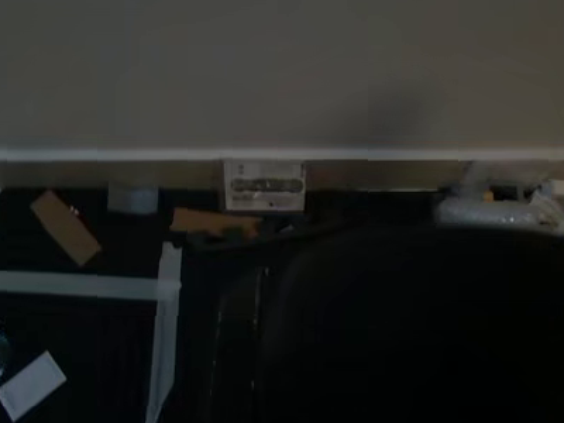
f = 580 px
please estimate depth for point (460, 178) 80 cm
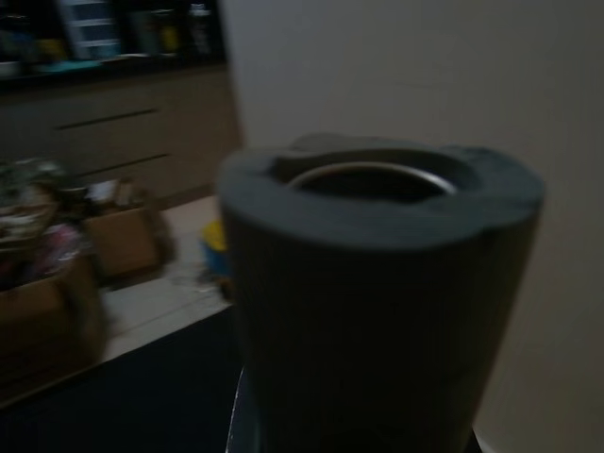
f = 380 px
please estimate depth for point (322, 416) 7 cm
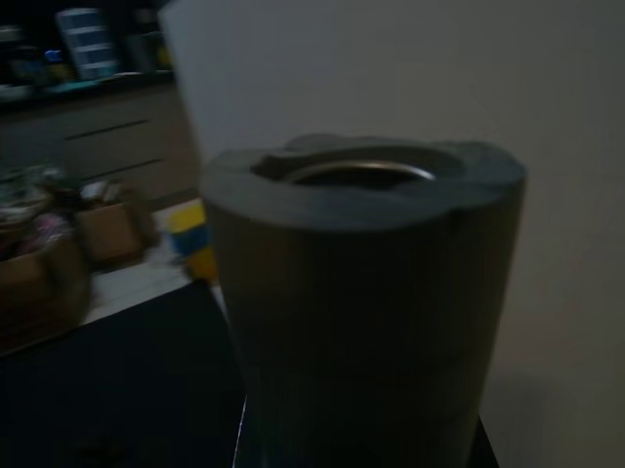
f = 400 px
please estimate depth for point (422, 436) 9 cm
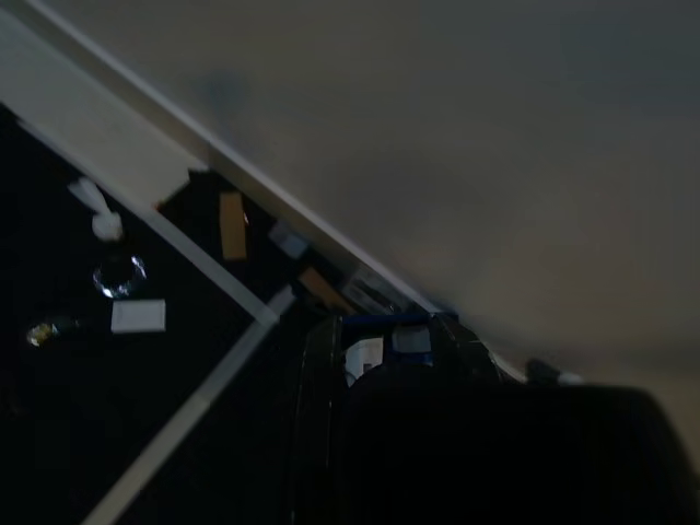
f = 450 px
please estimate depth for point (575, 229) 47 cm
